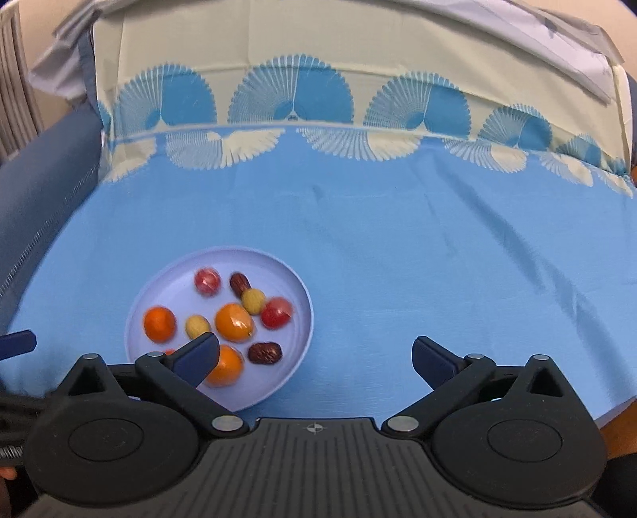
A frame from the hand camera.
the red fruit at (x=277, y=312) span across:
3 centimeters
